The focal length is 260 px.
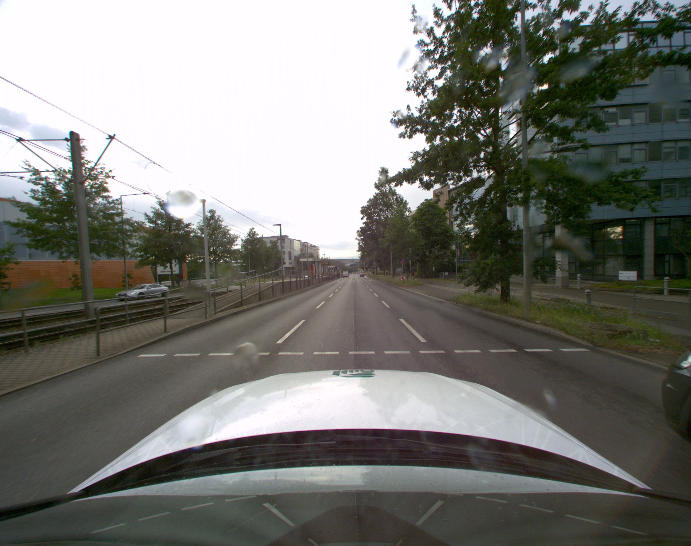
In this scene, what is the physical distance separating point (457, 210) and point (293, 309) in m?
9.34

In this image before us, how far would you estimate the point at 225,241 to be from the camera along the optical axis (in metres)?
48.5

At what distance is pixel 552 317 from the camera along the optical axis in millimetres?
6862

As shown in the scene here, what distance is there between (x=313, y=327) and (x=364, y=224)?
122 ft

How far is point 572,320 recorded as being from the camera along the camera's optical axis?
6.55 metres

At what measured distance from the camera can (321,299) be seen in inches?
617

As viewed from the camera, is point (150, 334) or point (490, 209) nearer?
point (150, 334)

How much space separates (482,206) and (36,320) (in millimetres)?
19375

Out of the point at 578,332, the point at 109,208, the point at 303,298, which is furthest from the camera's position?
the point at 109,208

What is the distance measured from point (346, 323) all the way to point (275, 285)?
10813 millimetres

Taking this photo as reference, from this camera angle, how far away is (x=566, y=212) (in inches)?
347

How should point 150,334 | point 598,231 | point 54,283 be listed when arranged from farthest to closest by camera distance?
point 54,283 → point 598,231 → point 150,334

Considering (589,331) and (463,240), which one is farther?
(463,240)

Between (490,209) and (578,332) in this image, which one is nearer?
(578,332)

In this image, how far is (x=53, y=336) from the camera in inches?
284

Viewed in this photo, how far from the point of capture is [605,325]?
5766 mm

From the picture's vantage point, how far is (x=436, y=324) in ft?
25.3

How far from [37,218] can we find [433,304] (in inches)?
1299

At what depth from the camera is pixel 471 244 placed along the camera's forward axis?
38.7ft

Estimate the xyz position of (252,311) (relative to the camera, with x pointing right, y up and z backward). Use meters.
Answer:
(-4.23, -1.70, -11.16)

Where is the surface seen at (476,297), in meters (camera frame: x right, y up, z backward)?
(5.81, -1.16, -11.87)

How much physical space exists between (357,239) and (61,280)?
132ft

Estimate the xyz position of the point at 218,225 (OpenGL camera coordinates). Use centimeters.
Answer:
(-2404, 829, -4711)
